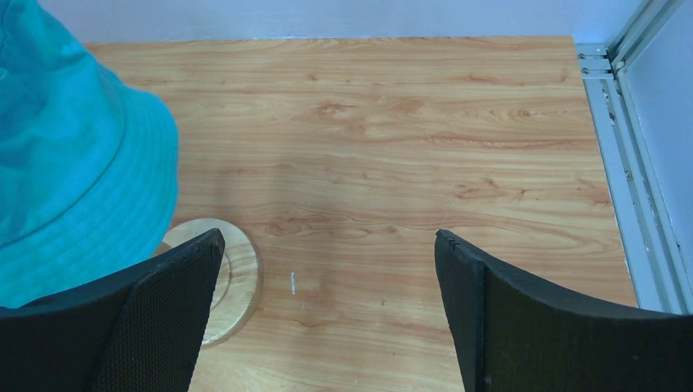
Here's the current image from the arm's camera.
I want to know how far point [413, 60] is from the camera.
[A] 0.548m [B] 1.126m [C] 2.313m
[A] 0.548m
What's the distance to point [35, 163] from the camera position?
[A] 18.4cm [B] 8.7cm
[A] 18.4cm
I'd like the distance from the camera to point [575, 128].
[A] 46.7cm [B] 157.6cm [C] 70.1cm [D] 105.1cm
[A] 46.7cm
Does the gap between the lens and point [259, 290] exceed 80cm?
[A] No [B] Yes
[A] No
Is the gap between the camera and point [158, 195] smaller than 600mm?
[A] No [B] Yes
[B] Yes
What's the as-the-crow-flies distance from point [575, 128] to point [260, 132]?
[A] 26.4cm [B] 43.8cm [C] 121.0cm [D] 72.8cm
[B] 43.8cm
